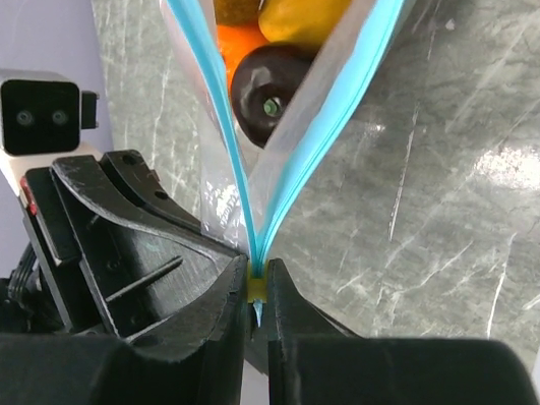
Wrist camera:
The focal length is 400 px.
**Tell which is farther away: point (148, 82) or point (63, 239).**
point (148, 82)

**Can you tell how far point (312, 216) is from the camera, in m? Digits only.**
0.355

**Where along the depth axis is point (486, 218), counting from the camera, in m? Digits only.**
0.242

